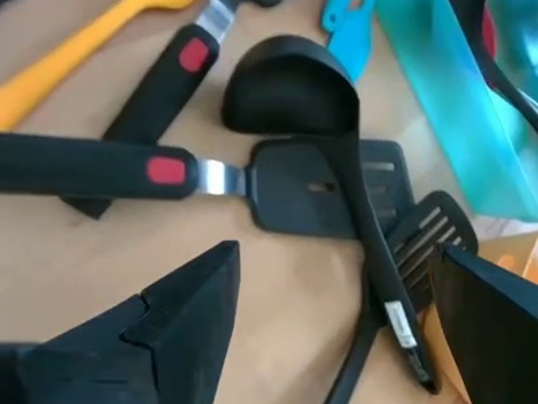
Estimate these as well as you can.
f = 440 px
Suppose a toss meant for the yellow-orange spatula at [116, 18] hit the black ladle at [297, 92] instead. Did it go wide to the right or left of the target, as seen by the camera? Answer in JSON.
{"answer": "right"}
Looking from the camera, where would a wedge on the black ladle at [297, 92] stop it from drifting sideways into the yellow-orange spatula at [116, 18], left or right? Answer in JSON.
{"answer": "left"}
